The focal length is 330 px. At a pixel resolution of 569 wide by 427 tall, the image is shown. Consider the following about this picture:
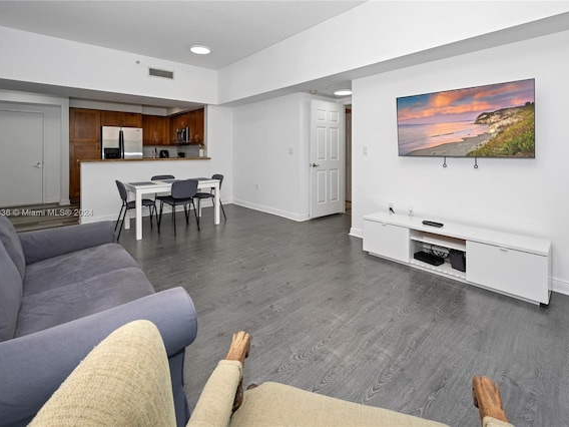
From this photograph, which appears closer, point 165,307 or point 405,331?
point 165,307

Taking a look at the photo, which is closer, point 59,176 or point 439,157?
point 439,157

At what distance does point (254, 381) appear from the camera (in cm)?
179

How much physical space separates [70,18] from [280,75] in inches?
116

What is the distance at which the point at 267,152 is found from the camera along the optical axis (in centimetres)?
662

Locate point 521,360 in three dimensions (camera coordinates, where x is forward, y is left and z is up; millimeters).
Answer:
(1988, -1428, -883)

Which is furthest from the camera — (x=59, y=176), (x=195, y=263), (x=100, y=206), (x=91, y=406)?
(x=59, y=176)

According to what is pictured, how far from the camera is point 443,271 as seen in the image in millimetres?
3354

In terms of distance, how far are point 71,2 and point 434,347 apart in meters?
5.19

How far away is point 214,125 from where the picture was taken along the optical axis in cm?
725

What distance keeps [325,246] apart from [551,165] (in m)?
2.50

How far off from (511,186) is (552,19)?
56.3 inches

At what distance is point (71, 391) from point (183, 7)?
4640 mm

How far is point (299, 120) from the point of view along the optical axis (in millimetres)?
5831

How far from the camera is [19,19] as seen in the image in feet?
14.5

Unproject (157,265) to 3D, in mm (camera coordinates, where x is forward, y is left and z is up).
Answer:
(3642, 1390, -566)

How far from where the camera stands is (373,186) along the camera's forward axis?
179 inches

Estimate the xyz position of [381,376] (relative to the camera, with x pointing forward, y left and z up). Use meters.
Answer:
(1.85, -0.54, -0.91)

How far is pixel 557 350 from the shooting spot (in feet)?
6.82

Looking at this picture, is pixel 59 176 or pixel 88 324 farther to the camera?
pixel 59 176

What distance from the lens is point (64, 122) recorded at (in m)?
7.39

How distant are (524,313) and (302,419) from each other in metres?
2.43

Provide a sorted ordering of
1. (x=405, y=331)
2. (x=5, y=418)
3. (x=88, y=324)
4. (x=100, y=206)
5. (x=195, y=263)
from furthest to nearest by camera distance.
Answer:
1. (x=100, y=206)
2. (x=195, y=263)
3. (x=405, y=331)
4. (x=88, y=324)
5. (x=5, y=418)
